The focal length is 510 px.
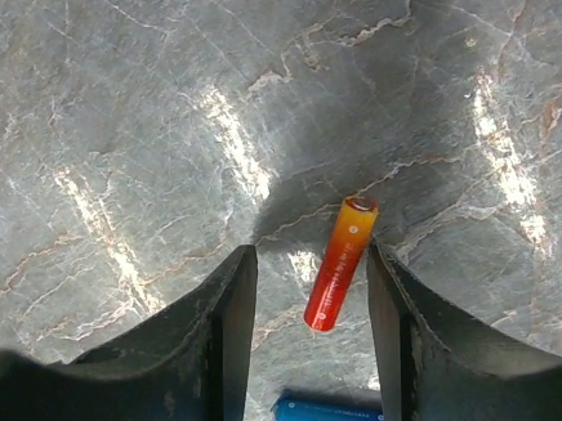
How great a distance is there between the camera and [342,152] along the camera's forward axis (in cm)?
14.0

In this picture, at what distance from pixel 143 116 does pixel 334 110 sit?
0.056 meters

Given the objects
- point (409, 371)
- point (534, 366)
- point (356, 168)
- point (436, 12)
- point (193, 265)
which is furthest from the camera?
point (193, 265)

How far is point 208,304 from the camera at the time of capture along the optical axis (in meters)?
0.101

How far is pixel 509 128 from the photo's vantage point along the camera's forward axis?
12.8 cm

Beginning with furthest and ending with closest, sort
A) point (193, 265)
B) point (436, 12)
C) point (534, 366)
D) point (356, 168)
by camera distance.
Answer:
point (193, 265) > point (356, 168) > point (436, 12) > point (534, 366)

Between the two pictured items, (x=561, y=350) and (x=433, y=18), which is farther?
(x=561, y=350)

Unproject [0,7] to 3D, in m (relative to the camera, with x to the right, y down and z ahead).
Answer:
(-0.079, -0.057, 0.145)

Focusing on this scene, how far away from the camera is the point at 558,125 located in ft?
0.409

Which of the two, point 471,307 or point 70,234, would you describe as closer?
point 471,307

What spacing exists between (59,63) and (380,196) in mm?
100

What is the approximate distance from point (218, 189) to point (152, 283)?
0.044 m

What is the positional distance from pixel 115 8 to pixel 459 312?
0.117 meters

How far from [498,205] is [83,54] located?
0.125 metres

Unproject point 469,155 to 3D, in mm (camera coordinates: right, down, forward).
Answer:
(51, -15, 133)

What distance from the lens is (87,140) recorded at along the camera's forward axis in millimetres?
156

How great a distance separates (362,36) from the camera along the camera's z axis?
12.7 cm

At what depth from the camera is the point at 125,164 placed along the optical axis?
157 mm

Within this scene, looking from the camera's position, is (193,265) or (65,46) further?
(193,265)

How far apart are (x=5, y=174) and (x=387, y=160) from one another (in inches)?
4.79

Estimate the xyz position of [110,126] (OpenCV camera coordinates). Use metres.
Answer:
(-0.051, -0.025, 0.153)

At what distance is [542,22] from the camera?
0.381 ft

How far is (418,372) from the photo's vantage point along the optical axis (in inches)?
3.10
